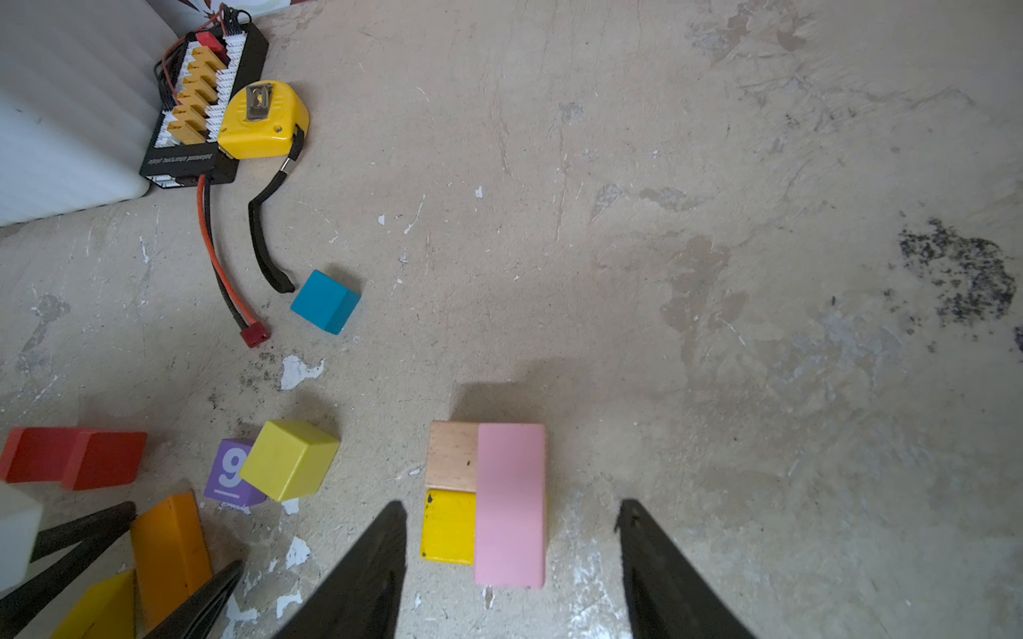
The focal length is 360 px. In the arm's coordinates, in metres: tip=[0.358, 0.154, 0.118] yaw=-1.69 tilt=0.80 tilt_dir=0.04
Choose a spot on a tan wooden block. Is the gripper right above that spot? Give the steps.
Tan wooden block: at (451, 457)
Going straight down, the gripper lands at: (530, 493)
Offset right in the picture: about -0.040 m
Offset up in the picture: about 0.013 m
Picture right, in the arm's axes = (cos(yaw), sin(yaw)) = (cos(-1.69), sin(-1.69)) = (-0.119, -0.993)
Picture up, in the arm's axes = (-sin(yaw), cos(yaw)) = (0.993, -0.119)
Move = offset right * picture right + offset up * picture up = -0.040 * (-0.119, -0.993) + 0.013 * (0.993, -0.119) = (0.018, 0.038) m
Goal = tip + move = (0.358, 0.154) + (0.018, 0.038) = (0.376, 0.192) m
Distance to move = sqrt(0.018^2 + 0.038^2) = 0.042 m
Lined up (within 0.02 m)? 0.042 >= 0.02, so no
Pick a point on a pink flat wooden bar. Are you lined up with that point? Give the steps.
Pink flat wooden bar: at (509, 504)
Going straight down, the gripper lands at: (530, 493)
Offset right in the picture: about -0.010 m
Offset up in the picture: about -0.004 m
Picture right, in the arm's axes = (cos(yaw), sin(yaw)) = (cos(-1.69), sin(-1.69)) = (-0.119, -0.993)
Picture up, in the arm's axes = (-sin(yaw), cos(yaw)) = (0.993, -0.119)
Move = offset right * picture right + offset up * picture up = -0.010 * (-0.119, -0.993) + (-0.004) * (0.993, -0.119) = (-0.003, 0.010) m
Goal = tip + move = (0.358, 0.154) + (-0.003, 0.010) = (0.355, 0.164) m
Distance to move = sqrt((-0.003)^2 + 0.010^2) = 0.010 m
Lined up (within 0.02 m)? 0.010 < 0.02, so yes
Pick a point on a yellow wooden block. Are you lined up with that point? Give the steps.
Yellow wooden block: at (448, 526)
Going straight down, the gripper lands at: (530, 493)
Offset right in the picture: about -0.040 m
Offset up in the picture: about -0.016 m
Picture right, in the arm's axes = (cos(yaw), sin(yaw)) = (cos(-1.69), sin(-1.69)) = (-0.119, -0.993)
Picture up, in the arm's axes = (-sin(yaw), cos(yaw)) = (0.993, -0.119)
Move = offset right * picture right + offset up * picture up = -0.040 * (-0.119, -0.993) + (-0.016) * (0.993, -0.119) = (-0.011, 0.042) m
Goal = tip + move = (0.358, 0.154) + (-0.011, 0.042) = (0.347, 0.196) m
Distance to move = sqrt((-0.011)^2 + 0.042^2) = 0.043 m
Lined up (within 0.02 m)? 0.043 >= 0.02, so no
